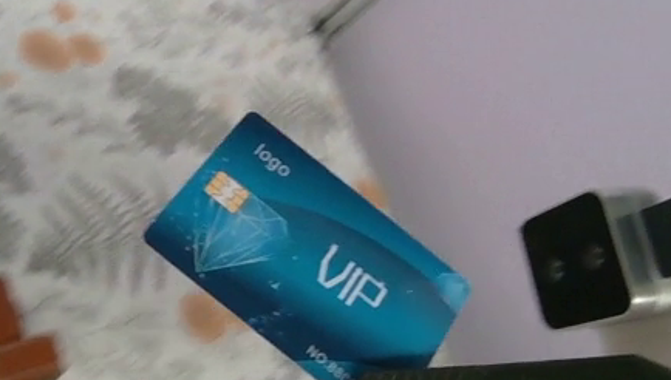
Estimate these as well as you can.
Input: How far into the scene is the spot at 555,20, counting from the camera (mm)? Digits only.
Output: 723
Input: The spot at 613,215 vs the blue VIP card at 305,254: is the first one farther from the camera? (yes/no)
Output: yes
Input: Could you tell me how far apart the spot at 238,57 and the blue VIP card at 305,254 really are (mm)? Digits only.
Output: 523
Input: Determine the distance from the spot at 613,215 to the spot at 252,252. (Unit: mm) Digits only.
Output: 118
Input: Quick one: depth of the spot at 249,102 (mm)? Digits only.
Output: 657
